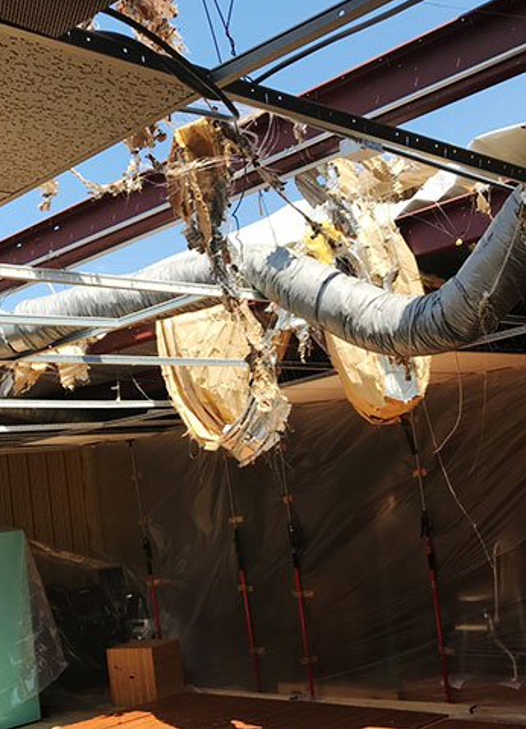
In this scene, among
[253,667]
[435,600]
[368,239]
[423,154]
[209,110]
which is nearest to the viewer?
[209,110]

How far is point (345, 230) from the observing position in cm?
390

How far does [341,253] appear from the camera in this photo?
12.7 ft

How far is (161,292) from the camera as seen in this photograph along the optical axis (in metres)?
3.60

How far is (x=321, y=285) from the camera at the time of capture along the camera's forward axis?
11.3 feet

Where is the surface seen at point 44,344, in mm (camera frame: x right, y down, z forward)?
(-894, -81, 3849)

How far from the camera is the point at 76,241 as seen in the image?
3.97 meters

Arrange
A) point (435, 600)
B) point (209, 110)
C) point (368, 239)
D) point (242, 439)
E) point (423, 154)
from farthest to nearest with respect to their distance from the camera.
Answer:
point (435, 600) > point (242, 439) > point (368, 239) > point (423, 154) > point (209, 110)

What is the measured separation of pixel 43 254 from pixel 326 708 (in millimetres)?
4096

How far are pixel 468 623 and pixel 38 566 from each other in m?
4.39

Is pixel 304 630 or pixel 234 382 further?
pixel 304 630

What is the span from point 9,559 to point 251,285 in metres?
5.41

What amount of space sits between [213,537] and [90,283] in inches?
223

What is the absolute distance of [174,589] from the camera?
8.94 m

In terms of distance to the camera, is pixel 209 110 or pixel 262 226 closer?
pixel 209 110

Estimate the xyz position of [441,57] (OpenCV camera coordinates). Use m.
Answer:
(0.52, -0.90, 2.90)

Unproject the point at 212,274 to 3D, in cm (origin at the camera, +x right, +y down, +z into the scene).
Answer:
(-19, -32, 347)

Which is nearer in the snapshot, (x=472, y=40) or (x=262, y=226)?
(x=472, y=40)

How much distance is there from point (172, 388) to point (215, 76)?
10.3ft

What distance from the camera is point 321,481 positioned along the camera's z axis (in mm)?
7862

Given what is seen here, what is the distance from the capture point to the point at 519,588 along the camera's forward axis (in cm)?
667

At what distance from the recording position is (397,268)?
12.9 feet

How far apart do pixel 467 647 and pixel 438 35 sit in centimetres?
513
